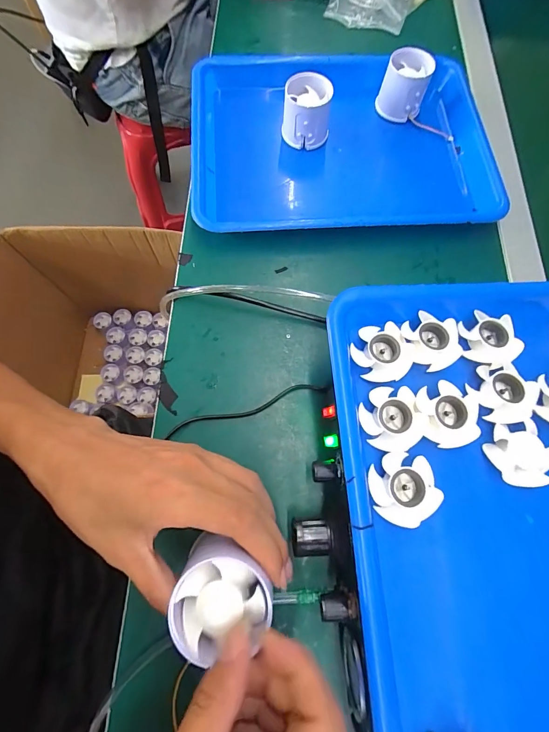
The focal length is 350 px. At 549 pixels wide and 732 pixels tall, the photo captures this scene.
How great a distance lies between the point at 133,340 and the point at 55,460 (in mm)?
885

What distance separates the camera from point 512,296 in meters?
0.268

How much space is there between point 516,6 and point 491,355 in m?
0.809

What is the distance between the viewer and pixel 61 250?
77.9 cm

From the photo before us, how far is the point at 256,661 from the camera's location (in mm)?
180

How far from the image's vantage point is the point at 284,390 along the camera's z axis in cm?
32.6

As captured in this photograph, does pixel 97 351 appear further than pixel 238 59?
Yes

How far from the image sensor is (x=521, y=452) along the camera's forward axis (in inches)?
9.32

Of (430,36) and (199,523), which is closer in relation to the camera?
(199,523)

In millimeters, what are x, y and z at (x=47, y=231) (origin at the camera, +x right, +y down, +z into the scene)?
(-470, -280, 723)

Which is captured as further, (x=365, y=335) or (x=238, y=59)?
(x=238, y=59)

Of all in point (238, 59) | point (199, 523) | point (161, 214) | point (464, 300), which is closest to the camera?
point (199, 523)

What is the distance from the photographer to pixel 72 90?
71.6 centimetres

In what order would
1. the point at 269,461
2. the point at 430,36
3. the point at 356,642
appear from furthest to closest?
the point at 430,36 > the point at 269,461 > the point at 356,642

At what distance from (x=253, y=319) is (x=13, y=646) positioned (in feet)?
1.075

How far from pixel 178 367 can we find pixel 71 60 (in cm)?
74.0

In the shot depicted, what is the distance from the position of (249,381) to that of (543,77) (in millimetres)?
1005

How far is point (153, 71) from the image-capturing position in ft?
2.126

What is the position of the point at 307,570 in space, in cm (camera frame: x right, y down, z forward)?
(2.7, 16.3, 28.9)

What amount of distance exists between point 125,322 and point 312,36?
0.843 m

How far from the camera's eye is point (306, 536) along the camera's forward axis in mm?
259

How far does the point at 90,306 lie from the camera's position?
103.6 cm

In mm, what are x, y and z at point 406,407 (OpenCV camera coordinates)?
(90, 28, 239)
